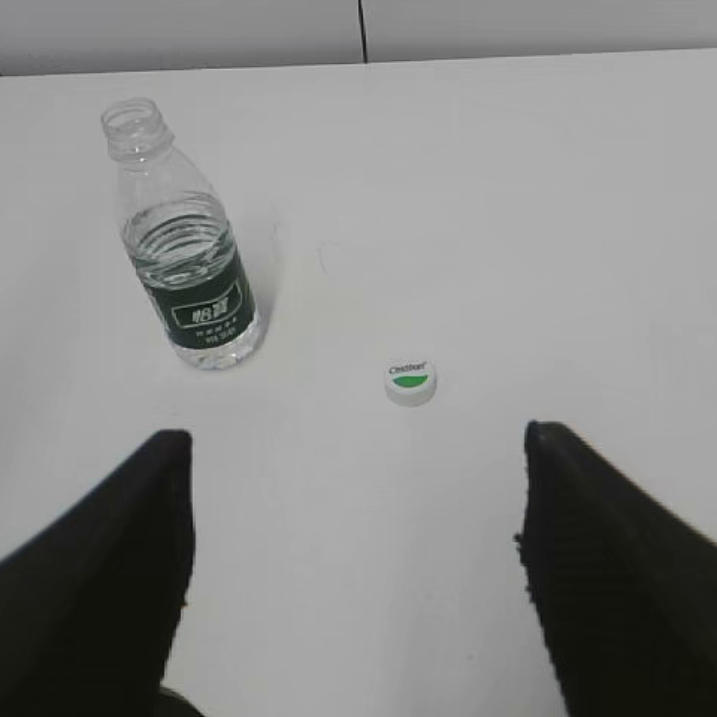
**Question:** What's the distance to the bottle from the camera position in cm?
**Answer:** approximately 39.3 centimeters

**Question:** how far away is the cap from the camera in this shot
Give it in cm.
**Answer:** approximately 43.3 centimeters

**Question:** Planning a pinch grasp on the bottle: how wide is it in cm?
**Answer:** approximately 5.8 centimeters

